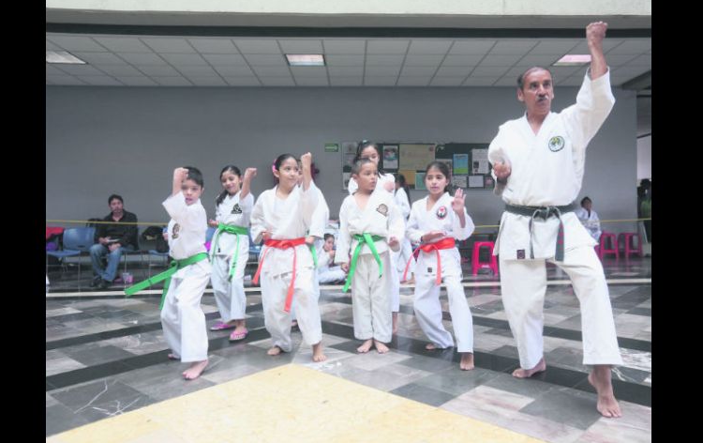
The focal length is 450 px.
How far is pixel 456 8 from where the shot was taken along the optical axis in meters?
6.13

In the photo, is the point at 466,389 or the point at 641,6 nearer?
the point at 466,389

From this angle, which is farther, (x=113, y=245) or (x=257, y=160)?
(x=257, y=160)

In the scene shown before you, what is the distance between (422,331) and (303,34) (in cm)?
476

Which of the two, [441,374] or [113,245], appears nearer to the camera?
[441,374]

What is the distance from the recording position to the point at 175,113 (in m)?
8.89

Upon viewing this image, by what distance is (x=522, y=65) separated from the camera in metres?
7.87

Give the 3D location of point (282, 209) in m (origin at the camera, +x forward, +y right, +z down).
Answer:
(3.06, -0.47, -0.08)

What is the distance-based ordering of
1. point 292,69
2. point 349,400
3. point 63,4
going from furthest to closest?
point 292,69, point 63,4, point 349,400

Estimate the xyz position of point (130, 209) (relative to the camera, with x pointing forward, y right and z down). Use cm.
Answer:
(883, -431, -23)

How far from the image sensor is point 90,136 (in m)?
8.84

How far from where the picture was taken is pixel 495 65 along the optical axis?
7.82m

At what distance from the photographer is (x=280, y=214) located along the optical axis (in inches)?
121

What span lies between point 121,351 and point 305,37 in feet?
16.4

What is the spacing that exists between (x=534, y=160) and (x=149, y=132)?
327 inches

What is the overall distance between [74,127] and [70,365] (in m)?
7.42

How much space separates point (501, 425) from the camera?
1.95 m

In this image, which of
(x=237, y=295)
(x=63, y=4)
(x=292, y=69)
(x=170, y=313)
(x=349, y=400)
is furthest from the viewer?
(x=292, y=69)

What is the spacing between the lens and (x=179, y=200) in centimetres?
276

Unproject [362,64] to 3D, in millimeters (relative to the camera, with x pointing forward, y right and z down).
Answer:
(7750, 183, -2680)

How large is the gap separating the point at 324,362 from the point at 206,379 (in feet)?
2.36

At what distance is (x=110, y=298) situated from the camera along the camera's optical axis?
5333 mm

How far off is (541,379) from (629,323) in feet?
6.03
